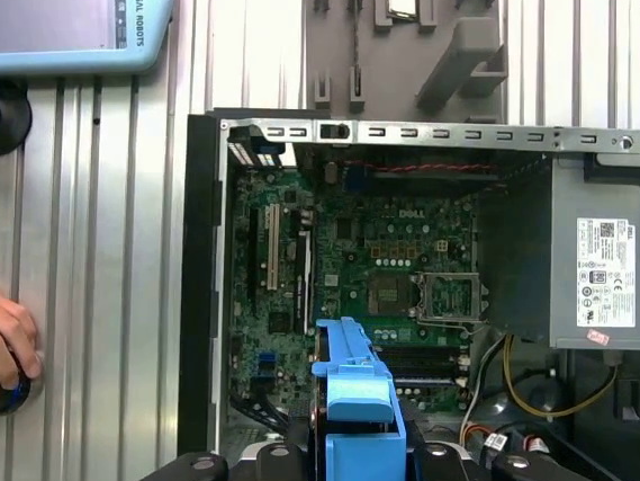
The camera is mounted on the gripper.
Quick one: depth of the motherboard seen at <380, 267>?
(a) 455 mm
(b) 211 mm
(a)
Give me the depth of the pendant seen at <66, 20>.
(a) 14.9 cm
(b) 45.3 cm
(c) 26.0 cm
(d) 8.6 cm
(b)
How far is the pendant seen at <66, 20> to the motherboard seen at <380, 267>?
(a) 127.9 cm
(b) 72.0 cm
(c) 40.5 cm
(c)
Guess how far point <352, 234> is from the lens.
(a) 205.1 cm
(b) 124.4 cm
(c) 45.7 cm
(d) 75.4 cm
(c)
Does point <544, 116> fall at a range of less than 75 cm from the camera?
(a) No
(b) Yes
(b)
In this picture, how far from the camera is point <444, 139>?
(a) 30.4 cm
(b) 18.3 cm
(a)
